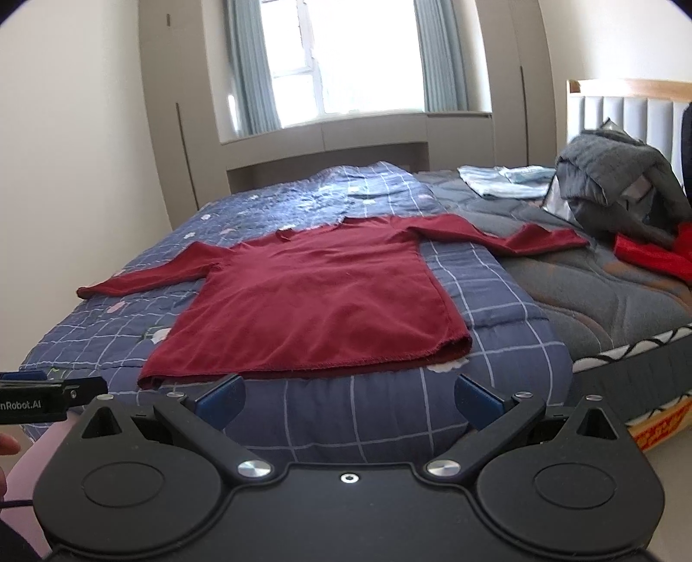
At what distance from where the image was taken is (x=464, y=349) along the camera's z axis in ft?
0.985

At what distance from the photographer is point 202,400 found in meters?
0.097

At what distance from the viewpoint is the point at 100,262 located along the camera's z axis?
1372mm

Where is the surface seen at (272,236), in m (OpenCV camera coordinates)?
(-0.189, -0.145, 0.756)

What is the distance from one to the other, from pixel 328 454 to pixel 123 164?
214.9 cm

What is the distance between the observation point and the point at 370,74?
2.143 m

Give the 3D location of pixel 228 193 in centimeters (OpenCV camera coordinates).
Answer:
(-85.8, -72.5, 206.9)

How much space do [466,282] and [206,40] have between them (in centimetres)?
235.6

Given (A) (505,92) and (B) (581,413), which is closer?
(B) (581,413)

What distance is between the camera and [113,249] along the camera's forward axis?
150.0 cm

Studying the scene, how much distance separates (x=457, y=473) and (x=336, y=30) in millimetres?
2926

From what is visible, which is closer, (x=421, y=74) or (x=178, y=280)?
(x=178, y=280)

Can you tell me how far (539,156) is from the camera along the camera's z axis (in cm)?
191.2

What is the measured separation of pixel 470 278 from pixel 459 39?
8.431 ft

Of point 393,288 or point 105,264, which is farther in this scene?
point 105,264

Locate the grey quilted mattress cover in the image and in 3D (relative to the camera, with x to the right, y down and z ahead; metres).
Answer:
(605, 302), at (0.392, 0.009, 0.384)

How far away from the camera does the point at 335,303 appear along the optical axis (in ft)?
1.336

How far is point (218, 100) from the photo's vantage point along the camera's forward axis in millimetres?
1813
